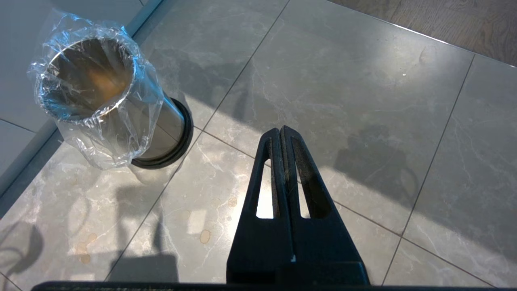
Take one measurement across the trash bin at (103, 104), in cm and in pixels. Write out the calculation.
Real size ≈ 21.9 cm
Edge pixels: (63, 136), (152, 67)
Size in the image = √((152 - 63)² + (136 - 67)²) = 113 px
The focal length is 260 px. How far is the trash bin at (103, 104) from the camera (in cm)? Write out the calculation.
Distance = focal length · real size / size in the image = 260 · 21.9 / 113 = 50.4 cm
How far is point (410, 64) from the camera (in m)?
0.77
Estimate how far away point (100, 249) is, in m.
0.69
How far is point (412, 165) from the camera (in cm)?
68.3
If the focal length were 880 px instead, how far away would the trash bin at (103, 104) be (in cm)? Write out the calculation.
Distance = focal length · real size / size in the image = 880 · 21.9 / 113 = 170.5 cm
